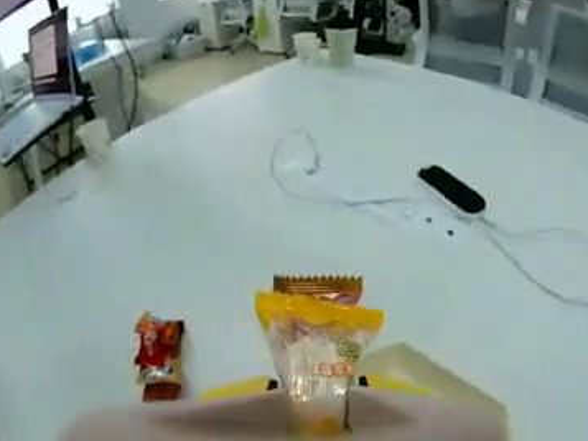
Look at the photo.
Any idea how far the point at (x=167, y=145) is from the point at (x=239, y=147)? Answer in inches.

About 6.7 in

Any idea how far the point at (x=249, y=30) is from the point at (x=504, y=333)? Answer in inches.

About 174.9 in

Any idea how far the point at (x=261, y=198) is from the point at (x=580, y=343)? Answer in inches.

About 17.9 in

What depth would a depth sensor at the camera report for the point at (x=239, y=147)? Answer in inches.

About 24.6 in

What is the depth value of the point at (x=504, y=333)? Answer in inches.

About 11.6 in

What depth would a depth sensor at the camera report for the point at (x=167, y=145)? Answer in inches.

About 26.5 in

How far from the camera would you say the point at (x=195, y=7) is? Answer in inches.

About 165.1 in

Estimate the distance between the camera and the point at (x=580, y=343). Answer in inches.

About 10.2 in

